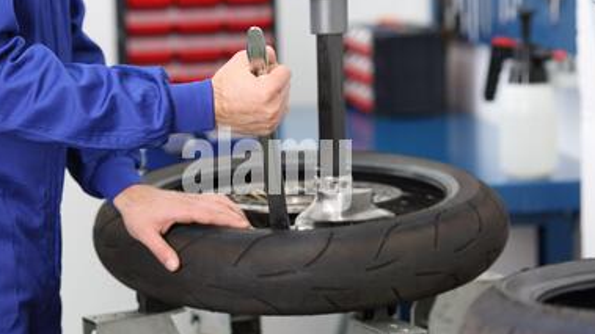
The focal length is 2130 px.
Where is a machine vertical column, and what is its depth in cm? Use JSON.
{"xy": [330, 76], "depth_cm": 287.4}
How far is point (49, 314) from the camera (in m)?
3.382
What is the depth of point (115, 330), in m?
3.235
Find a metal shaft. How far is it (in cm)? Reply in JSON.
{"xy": [267, 143], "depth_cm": 298.2}
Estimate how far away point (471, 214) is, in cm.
309.6
